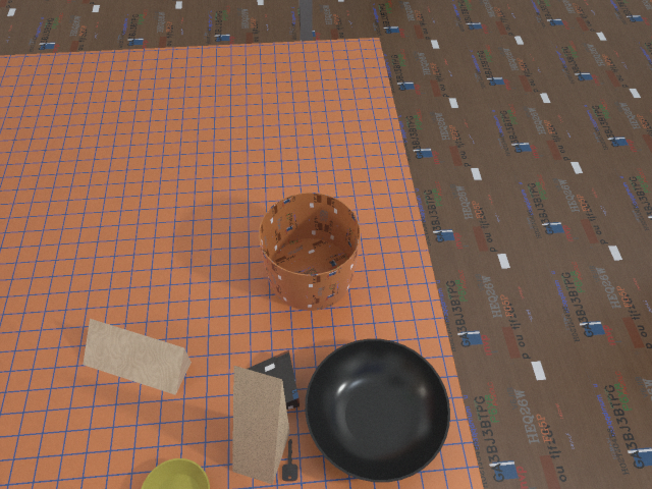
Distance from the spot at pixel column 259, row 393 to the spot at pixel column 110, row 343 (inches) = 11.1
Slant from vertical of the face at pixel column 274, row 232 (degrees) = 3
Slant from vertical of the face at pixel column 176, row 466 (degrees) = 35
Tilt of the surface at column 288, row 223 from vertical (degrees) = 3
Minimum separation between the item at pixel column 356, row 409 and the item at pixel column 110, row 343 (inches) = 6.8
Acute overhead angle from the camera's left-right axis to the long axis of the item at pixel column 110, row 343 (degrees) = 18
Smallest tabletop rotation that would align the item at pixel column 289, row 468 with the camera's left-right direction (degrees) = 89
